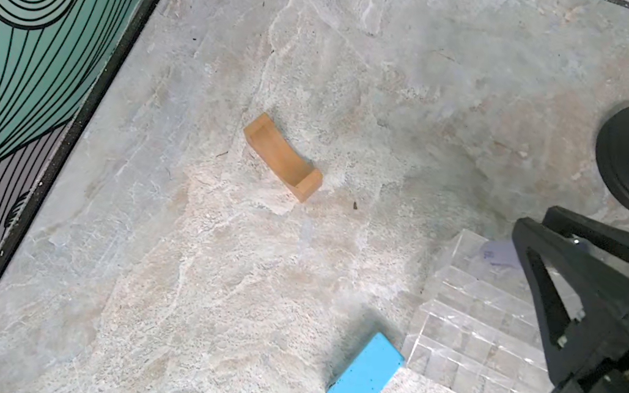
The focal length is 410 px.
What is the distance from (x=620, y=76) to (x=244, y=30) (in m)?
0.40

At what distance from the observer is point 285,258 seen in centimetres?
35.2

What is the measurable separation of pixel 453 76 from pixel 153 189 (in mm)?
302

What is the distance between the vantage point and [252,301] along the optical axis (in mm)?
342

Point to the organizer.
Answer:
(472,331)

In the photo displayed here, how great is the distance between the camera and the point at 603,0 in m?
0.44

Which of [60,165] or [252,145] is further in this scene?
[60,165]

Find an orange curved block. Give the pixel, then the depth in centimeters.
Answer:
(282, 157), 36.4 centimeters

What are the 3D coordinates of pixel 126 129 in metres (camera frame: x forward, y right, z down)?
(0.386, -0.168, -0.056)

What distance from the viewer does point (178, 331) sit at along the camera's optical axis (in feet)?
1.10

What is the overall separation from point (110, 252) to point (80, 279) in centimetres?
2.8

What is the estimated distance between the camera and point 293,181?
1.174ft

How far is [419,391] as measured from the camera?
0.32 metres

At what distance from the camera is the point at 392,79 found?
0.41 meters

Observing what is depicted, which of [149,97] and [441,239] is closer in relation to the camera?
[441,239]

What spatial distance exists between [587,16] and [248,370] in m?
0.48

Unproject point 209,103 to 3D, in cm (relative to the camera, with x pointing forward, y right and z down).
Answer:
(39.5, -9.6, -8.1)

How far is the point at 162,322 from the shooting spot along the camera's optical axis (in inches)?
13.26

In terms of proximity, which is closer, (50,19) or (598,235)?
(598,235)
